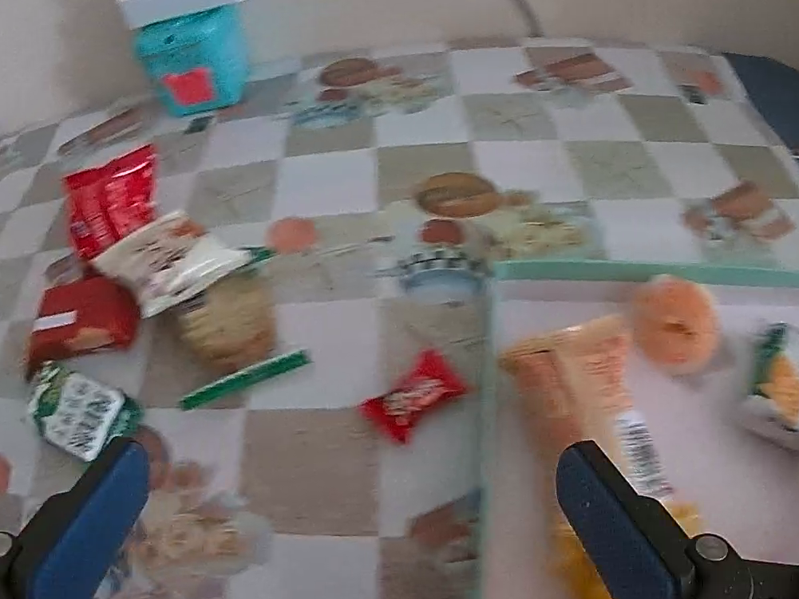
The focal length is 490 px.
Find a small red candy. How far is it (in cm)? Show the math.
Position in the image: (414, 396)
Endpoints: (377, 430), (450, 366)
Size in the image = √((450 - 377)² + (430 - 366)²) = 97 px
Actual size ≈ 4.5 cm
Distance = focal length × actual size / size in the image = 490 × 4.5 / 97 = 22.7 cm
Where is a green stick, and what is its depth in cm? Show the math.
Position in the image: (247, 380)
Endpoints: (179, 405), (308, 354)
Size in the image = √((308 - 179)² + (405 - 354)²) = 139 px
Actual size ≈ 7.0 cm
Distance = focal length × actual size / size in the image = 490 × 7.0 / 139 = 24.7 cm
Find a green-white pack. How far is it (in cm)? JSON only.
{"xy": [81, 411], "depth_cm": 22.1}
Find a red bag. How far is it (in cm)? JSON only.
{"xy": [111, 208], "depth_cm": 27.9}
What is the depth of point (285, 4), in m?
0.38
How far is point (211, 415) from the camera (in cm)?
23.8
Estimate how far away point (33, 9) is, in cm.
35.4
